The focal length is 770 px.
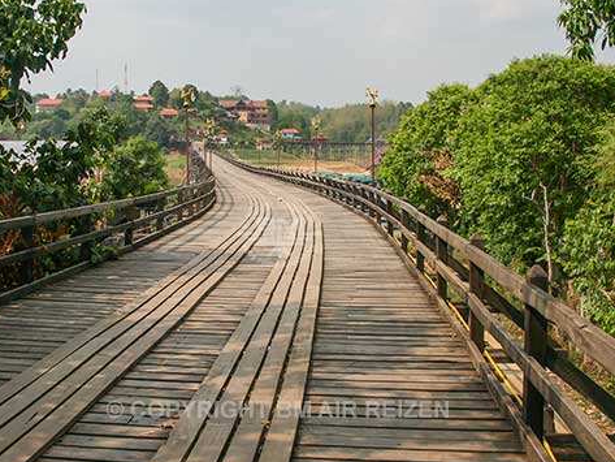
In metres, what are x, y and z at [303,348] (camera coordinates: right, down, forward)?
(-0.03, 0.87, 5.77)

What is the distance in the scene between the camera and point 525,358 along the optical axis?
4.03 metres

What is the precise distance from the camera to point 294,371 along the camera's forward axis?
203 inches

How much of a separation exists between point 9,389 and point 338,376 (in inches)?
81.4

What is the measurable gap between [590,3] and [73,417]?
7816 mm

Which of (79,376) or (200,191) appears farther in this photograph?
(200,191)

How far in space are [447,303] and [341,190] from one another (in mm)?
19703

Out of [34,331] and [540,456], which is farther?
[34,331]

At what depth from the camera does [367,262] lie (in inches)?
431

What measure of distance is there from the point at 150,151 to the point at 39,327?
4267 centimetres

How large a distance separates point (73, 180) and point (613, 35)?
702 cm

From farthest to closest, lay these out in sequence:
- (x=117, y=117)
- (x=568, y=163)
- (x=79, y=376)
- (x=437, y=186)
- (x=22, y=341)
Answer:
(x=437, y=186), (x=117, y=117), (x=568, y=163), (x=22, y=341), (x=79, y=376)

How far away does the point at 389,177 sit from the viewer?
38125 mm

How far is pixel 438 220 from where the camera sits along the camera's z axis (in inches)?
305

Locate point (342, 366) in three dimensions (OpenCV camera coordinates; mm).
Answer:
(243, 939, 5366)

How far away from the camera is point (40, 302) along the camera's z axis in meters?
7.43

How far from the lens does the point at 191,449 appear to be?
148 inches

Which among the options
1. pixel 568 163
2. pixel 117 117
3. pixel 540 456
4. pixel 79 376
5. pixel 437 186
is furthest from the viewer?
pixel 437 186

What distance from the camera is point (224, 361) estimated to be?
5.38 m

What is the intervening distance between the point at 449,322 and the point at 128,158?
40.6 metres

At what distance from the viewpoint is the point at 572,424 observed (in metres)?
3.24

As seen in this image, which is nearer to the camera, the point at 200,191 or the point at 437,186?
the point at 200,191

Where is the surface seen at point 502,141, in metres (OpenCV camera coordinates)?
(5.85, -2.69, 23.45)
